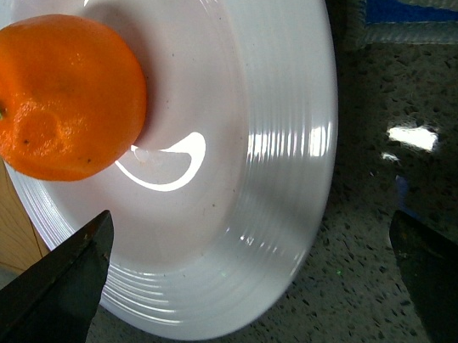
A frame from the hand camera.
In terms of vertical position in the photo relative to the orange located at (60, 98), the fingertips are further down.
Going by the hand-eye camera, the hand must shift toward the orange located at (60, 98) up.
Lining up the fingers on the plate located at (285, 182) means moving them 1.3 cm right and 0.8 cm up.
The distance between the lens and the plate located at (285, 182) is 10.3 cm.
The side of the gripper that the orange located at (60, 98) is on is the left.
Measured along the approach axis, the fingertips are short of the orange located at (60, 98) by 4.3 cm.
